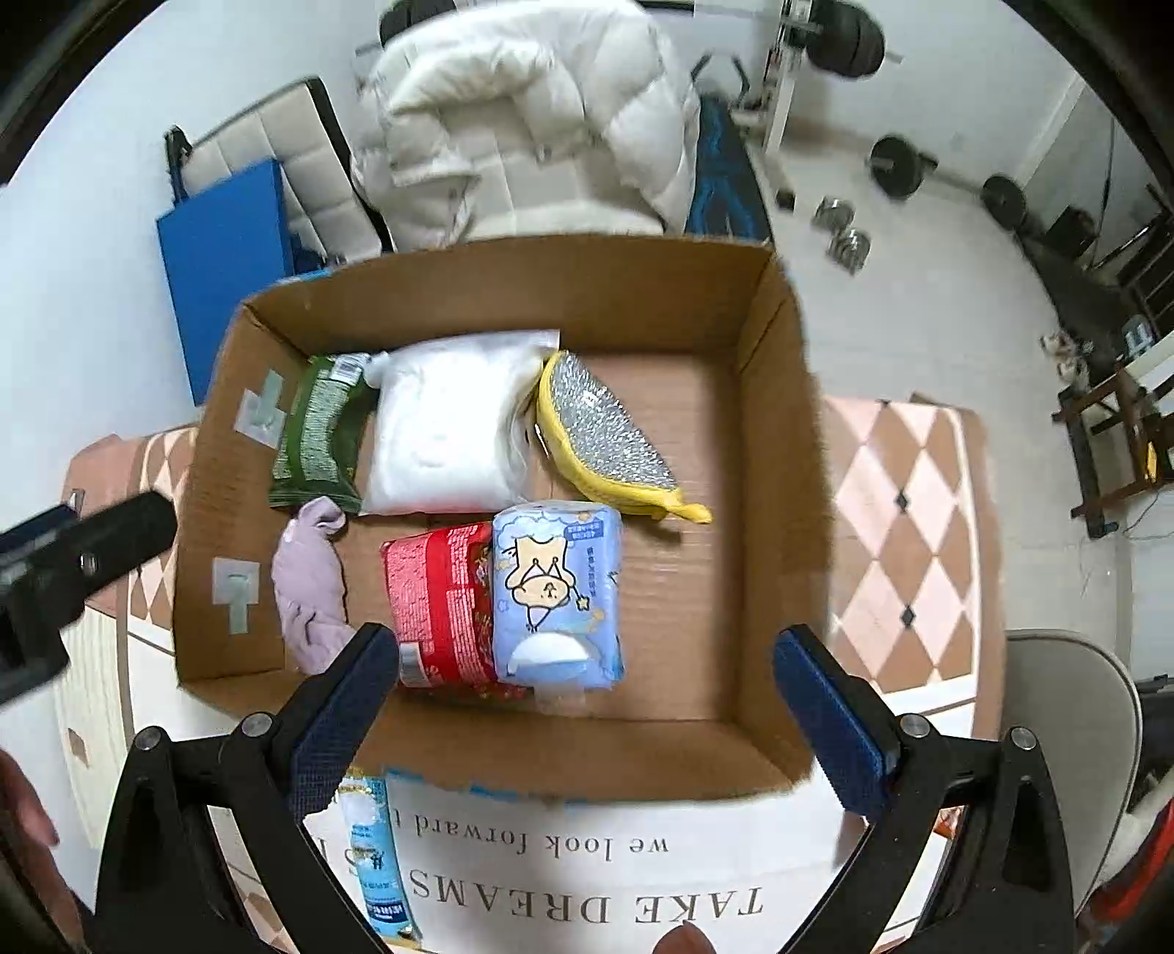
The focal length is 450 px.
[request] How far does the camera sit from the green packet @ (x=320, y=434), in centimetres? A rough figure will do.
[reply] 25
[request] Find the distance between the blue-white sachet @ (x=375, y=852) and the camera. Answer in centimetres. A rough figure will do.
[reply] 22
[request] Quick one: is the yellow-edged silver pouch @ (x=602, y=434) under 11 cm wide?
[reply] yes
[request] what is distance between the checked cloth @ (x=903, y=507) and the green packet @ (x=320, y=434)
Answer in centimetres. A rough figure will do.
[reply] 40
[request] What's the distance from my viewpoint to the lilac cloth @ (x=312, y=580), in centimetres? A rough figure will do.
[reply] 24
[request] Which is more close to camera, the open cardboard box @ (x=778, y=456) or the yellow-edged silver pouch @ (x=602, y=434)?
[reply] open cardboard box
